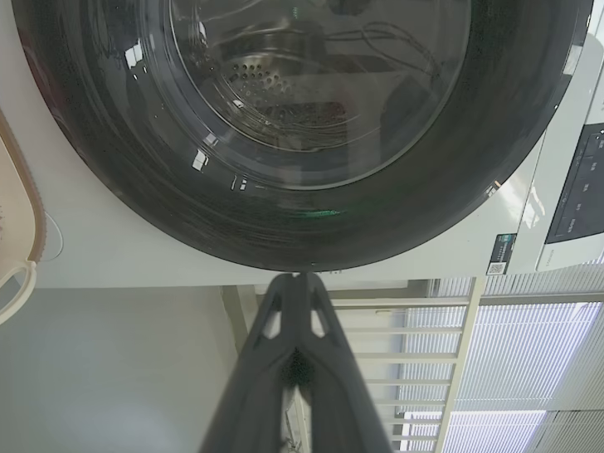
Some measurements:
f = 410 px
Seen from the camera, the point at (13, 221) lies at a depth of 47.6 centimetres.
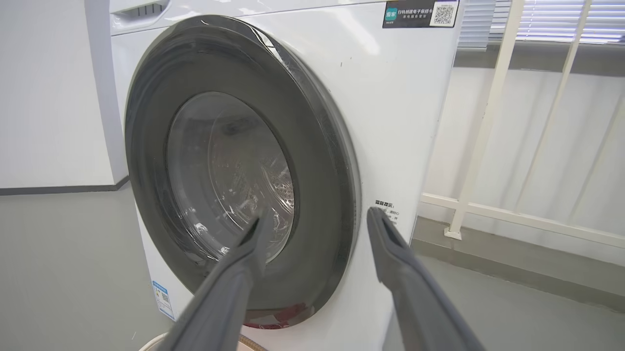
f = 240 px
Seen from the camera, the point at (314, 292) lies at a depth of 32.6 centimetres.
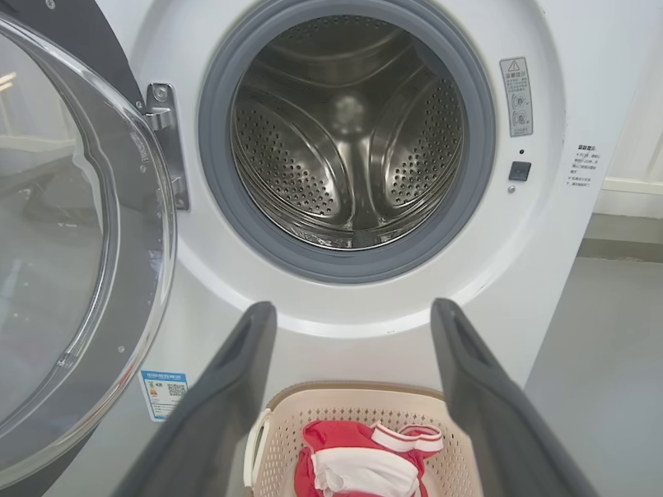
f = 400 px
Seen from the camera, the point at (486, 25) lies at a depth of 41.1 centimetres.
